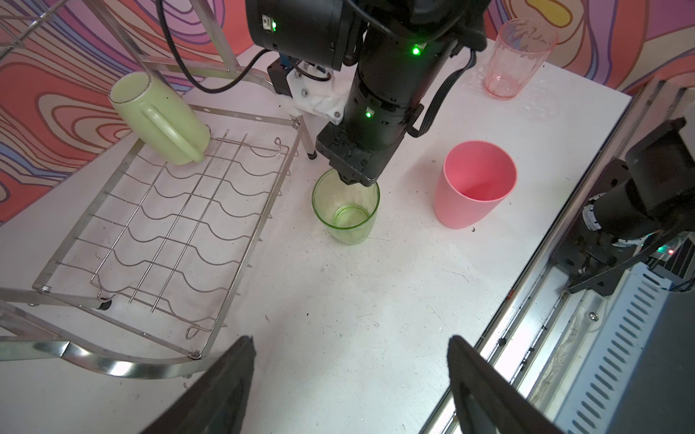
**Which side of the pale-green handled ceramic mug is the pinkish cup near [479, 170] not on, left or right?**
Left.

**Placing a thin print of this photo face down on a lightbox and looking down through the paper, which side would the pale-green handled ceramic mug appear on: right or left?**
Right.

